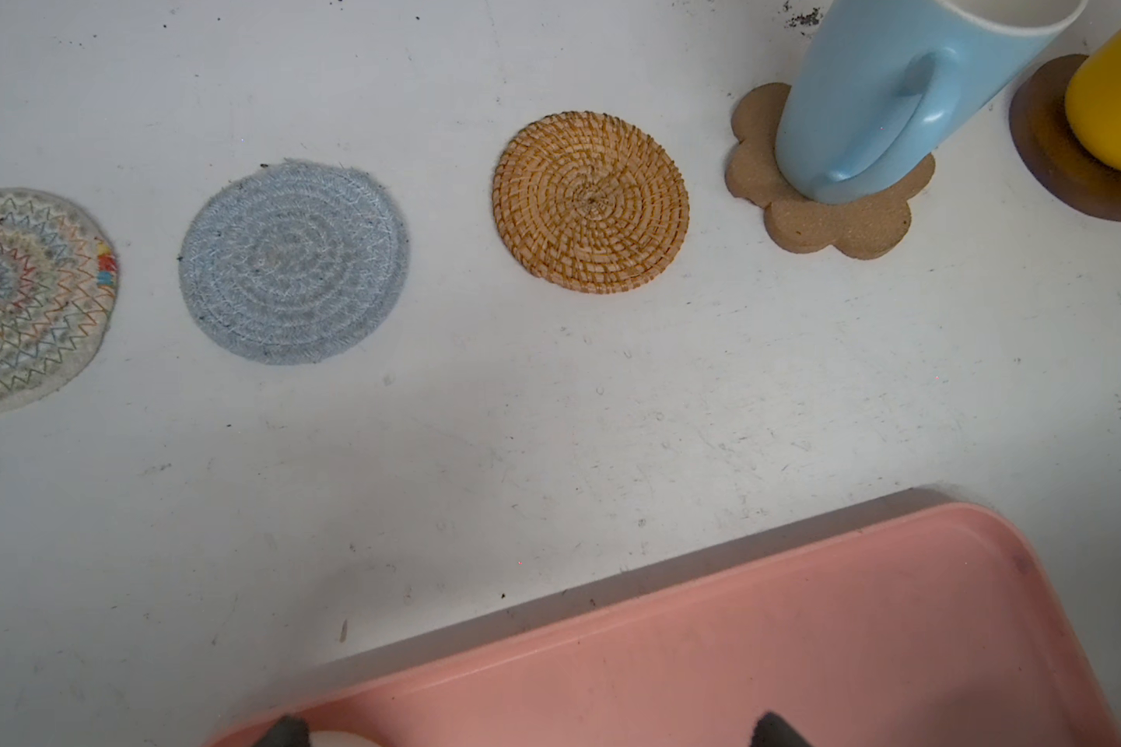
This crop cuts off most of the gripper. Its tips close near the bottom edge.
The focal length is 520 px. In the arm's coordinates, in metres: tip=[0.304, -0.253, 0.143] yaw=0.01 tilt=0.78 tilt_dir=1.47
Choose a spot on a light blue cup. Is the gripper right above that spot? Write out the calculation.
Light blue cup: pixel (919, 50)
Going straight down, the gripper lands at: (490, 670)
Offset right in the picture ≈ 0.159 m
Offset up in the picture ≈ 0.216 m
Picture right, in the arm's axes = (cos(yaw), sin(yaw)) = (cos(0.01), sin(0.01)) = (1.000, 0.010)
Picture up, in the arm's axes = (-sin(yaw), cos(yaw)) = (-0.010, 1.000)
Move = offset right × picture right + offset up × picture up = 0.159 × (1.000, 0.010) + 0.216 × (-0.010, 1.000) = (0.157, 0.218) m
New position = tip + move = (0.304, -0.253) + (0.157, 0.218) = (0.461, -0.035) m
Distance to move = √(0.157² + 0.218²) = 0.269 m
Lined up (within 0.02 m)? 0.269 ≥ 0.02, so no
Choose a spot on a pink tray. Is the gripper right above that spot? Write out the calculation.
Pink tray: pixel (566, 740)
Going straight down, the gripper lands at: (490, 670)
Offset right in the picture ≈ 0.031 m
Offset up in the picture ≈ -0.025 m
Picture right, in the arm's axes = (cos(yaw), sin(yaw)) = (cos(0.01), sin(0.01)) = (1.000, 0.010)
Picture up, in the arm's axes = (-sin(yaw), cos(yaw)) = (-0.010, 1.000)
Move = offset right × picture right + offset up × picture up = 0.031 × (1.000, 0.010) + (-0.025) × (-0.010, 1.000) = (0.031, -0.025) m
New position = tip + move = (0.304, -0.253) + (0.031, -0.025) = (0.335, -0.278) m
Distance to move = √(0.031² + (-0.025)²) = 0.040 m
Lined up (within 0.02 m)? 0.040 ≥ 0.02, so no
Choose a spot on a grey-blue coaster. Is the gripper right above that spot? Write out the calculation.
Grey-blue coaster: pixel (297, 244)
Going straight down, the gripper lands at: (490, 670)
Offset right in the picture ≈ -0.098 m
Offset up in the picture ≈ 0.184 m
Picture right, in the arm's axes = (cos(yaw), sin(yaw)) = (cos(0.01), sin(0.01)) = (1.000, 0.010)
Picture up, in the arm's axes = (-sin(yaw), cos(yaw)) = (-0.010, 1.000)
Move = offset right × picture right + offset up × picture up = -0.098 × (1.000, 0.010) + 0.184 × (-0.010, 1.000) = (-0.100, 0.183) m
New position = tip + move = (0.304, -0.253) + (-0.100, 0.183) = (0.204, -0.070) m
Distance to move = √((-0.100)² + 0.183²) = 0.209 m
Lined up (within 0.02 m)? 0.209 ≥ 0.02, so no
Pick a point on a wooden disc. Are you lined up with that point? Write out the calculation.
Wooden disc: pixel (587, 186)
Going straight down, the gripper lands at: (490, 670)
Offset right in the picture ≈ 0.048 m
Offset up in the picture ≈ 0.229 m
Picture right, in the arm's axes = (cos(yaw), sin(yaw)) = (cos(0.01), sin(0.01)) = (1.000, 0.010)
Picture up, in the arm's axes = (-sin(yaw), cos(yaw)) = (-0.010, 1.000)
Move = offset right × picture right + offset up × picture up = 0.048 × (1.000, 0.010) + 0.229 × (-0.010, 1.000) = (0.046, 0.229) m
New position = tip + move = (0.304, -0.253) + (0.046, 0.229) = (0.350, -0.024) m
Distance to move = √(0.046² + 0.229²) = 0.234 m
Lined up (within 0.02 m)? 0.234 ≥ 0.02, so no
